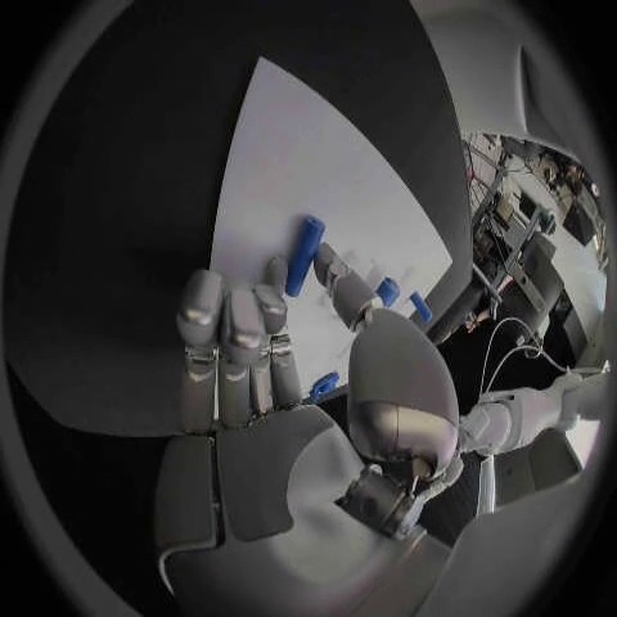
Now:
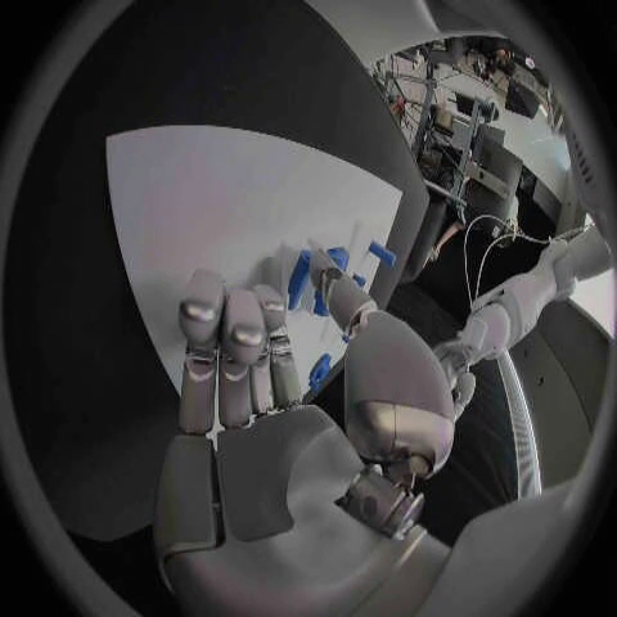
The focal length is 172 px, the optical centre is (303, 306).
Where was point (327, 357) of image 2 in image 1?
[333, 377]
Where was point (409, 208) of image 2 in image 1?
[452, 278]
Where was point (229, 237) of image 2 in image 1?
[316, 215]
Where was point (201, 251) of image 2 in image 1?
[289, 212]
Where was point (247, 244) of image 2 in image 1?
[326, 231]
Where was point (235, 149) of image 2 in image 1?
[350, 147]
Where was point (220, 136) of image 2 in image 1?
[343, 128]
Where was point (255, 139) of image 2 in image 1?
[366, 148]
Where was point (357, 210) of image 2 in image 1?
[414, 255]
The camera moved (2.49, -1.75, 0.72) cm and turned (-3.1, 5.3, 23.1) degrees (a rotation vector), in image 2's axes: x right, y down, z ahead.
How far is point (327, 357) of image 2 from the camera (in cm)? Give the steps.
In image 1: (333, 377)
Lens distortion: too large to triangulate
Depth by eye: about 35.3 cm
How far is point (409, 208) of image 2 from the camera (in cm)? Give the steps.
In image 1: (452, 278)
Lens distortion: too large to triangulate
Depth by eye: about 35.3 cm
